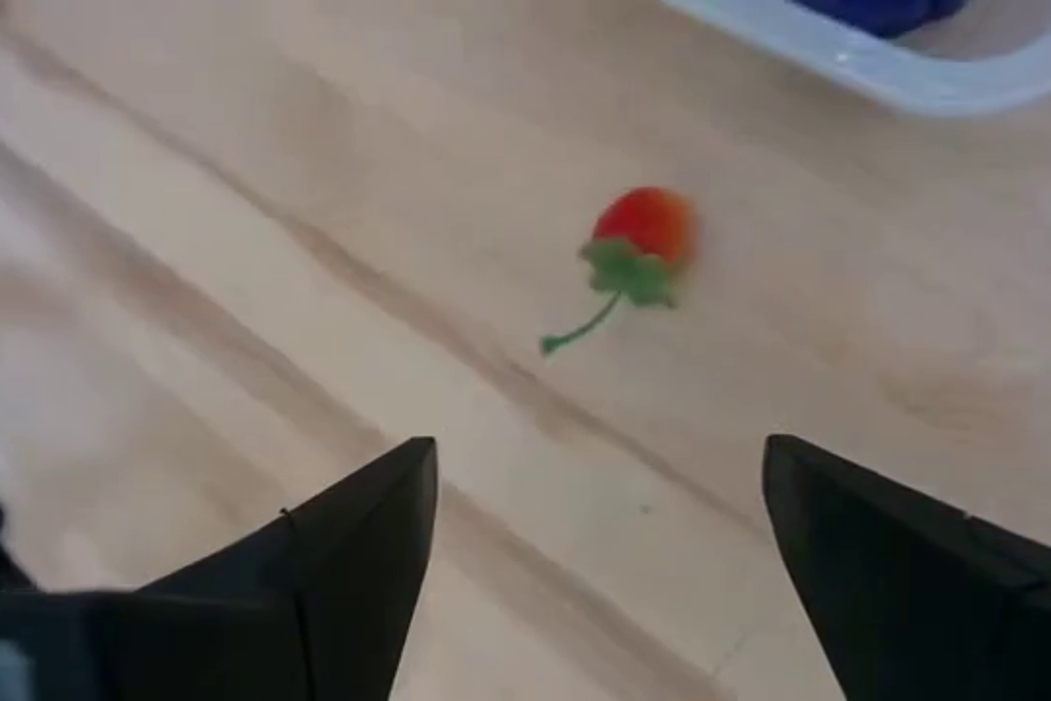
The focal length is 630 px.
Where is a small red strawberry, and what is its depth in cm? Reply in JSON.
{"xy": [637, 250], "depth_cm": 15.6}
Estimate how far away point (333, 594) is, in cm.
6.6
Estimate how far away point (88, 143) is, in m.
0.26
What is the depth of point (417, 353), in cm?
20.9
